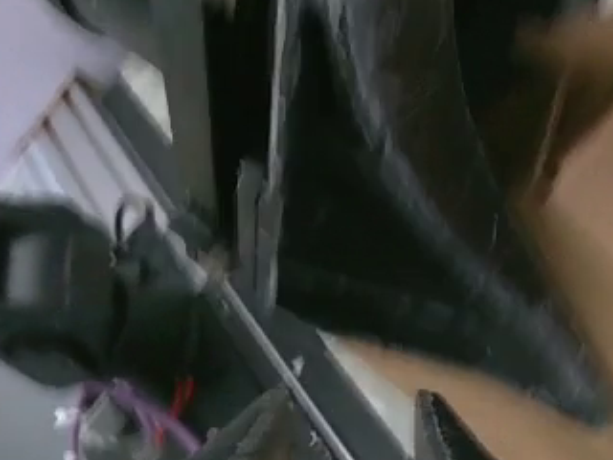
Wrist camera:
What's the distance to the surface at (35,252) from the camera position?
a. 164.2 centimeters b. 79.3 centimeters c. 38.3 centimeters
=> c
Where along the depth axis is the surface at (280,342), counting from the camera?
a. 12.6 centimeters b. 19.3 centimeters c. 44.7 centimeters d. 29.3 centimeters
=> c
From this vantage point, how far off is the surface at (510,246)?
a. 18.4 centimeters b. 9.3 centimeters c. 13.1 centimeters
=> c
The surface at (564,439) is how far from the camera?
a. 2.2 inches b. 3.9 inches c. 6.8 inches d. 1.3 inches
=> c
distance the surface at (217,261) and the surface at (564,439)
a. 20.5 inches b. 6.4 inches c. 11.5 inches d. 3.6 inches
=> d
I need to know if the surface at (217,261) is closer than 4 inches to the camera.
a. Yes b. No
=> b
